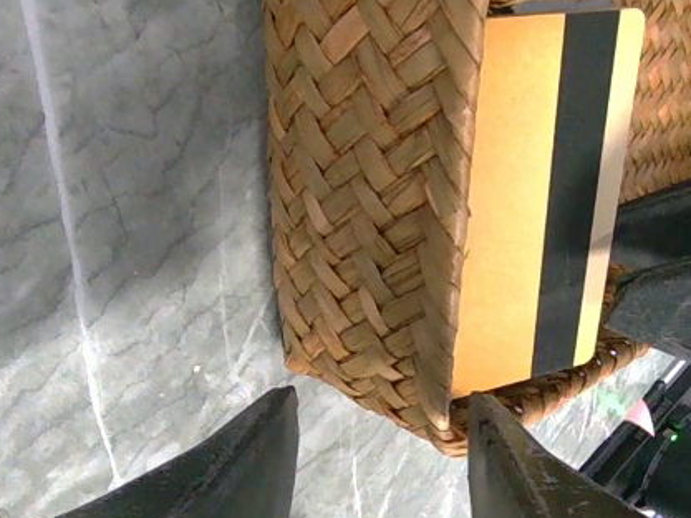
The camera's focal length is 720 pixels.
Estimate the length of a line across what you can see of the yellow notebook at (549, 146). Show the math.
Real span ~ 8.1 cm
Edge pixels: (521, 379), (566, 13)
Span in the image = sqrt((566 - 521)**2 + (379 - 13)**2) = 369 px
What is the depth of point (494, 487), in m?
0.10
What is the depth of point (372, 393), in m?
0.16
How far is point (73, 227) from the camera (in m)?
0.14
